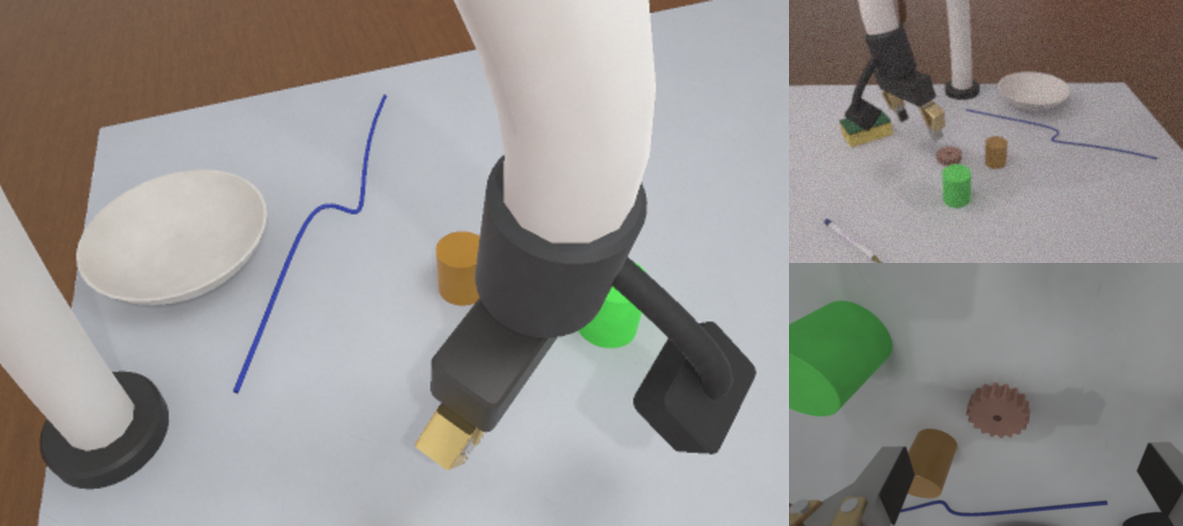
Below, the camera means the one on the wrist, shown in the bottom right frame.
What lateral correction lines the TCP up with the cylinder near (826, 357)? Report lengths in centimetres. 9.9 centimetres to the left
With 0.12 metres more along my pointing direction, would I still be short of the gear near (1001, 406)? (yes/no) no
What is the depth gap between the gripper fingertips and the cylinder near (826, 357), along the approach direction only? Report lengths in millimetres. 37 millimetres
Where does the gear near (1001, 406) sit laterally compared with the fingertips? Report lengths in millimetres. 13 millimetres to the left
